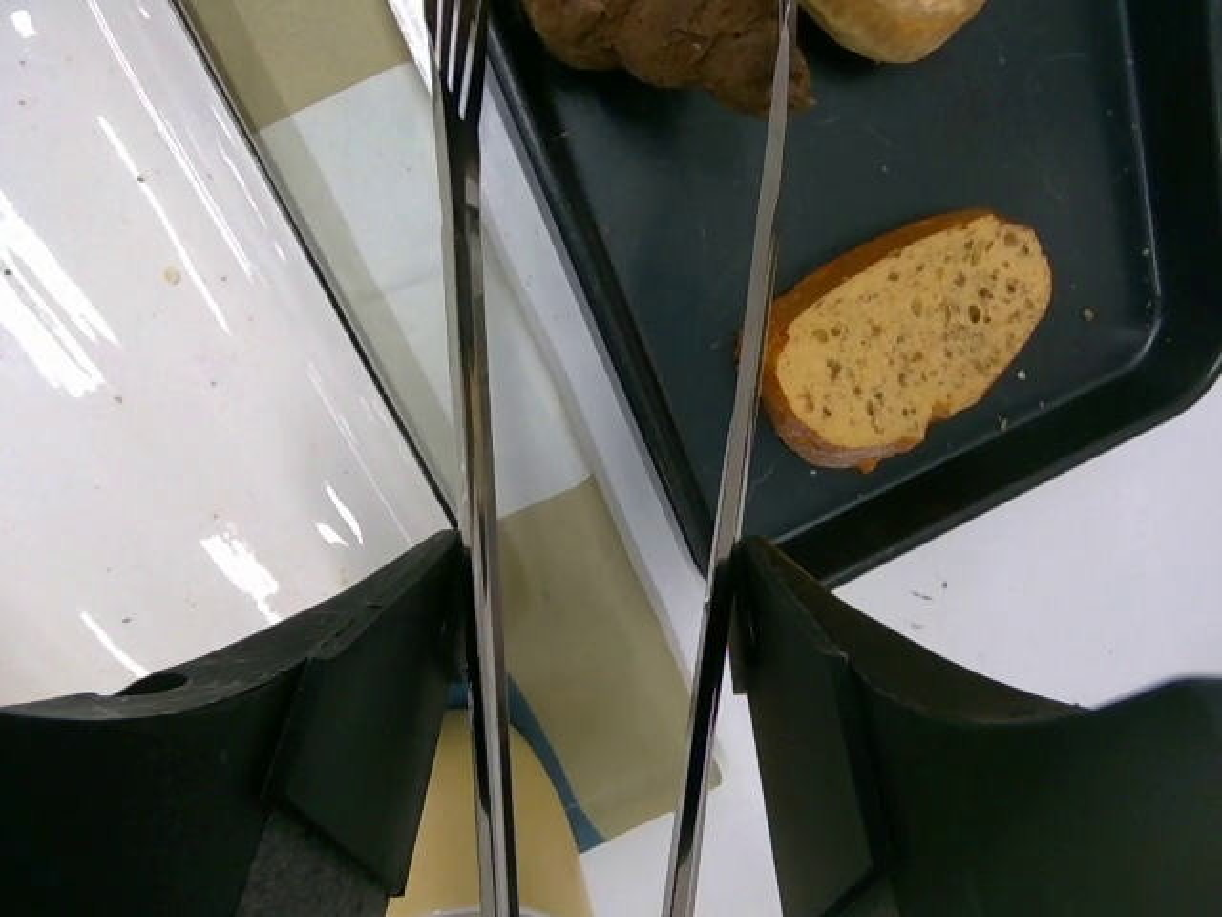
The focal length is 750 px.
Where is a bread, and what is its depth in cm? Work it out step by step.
Location: (898, 335)
Edge pixels: (766, 410), (1047, 263)
Size in pixels = √((1047 − 766)² + (410 − 263)²) = 317 px
Actual size ≈ 11.3 cm
Distance = focal length × actual size ÷ size in pixels = 750 × 11.3 ÷ 317 = 26.7 cm
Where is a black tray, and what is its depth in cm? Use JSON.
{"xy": [1066, 115], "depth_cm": 27.5}
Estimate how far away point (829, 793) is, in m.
0.080
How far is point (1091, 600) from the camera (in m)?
0.348
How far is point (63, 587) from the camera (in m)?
0.229
